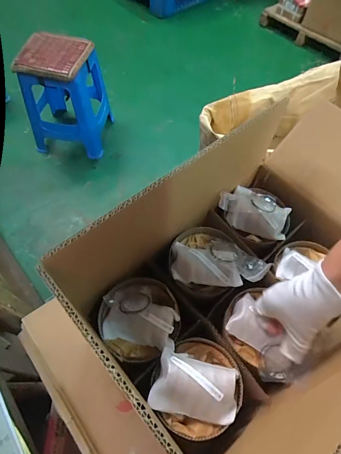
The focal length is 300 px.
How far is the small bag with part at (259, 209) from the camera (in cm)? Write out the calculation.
Opposite edges: (219, 201), (285, 222)
True size ≈ 12.2 cm
Apparent size = √((285 - 219)² + (222 - 201)²) = 69 px
Distance from the camera = focal length · true size / apparent size = 300 · 12.2 / 69 = 53.0 cm
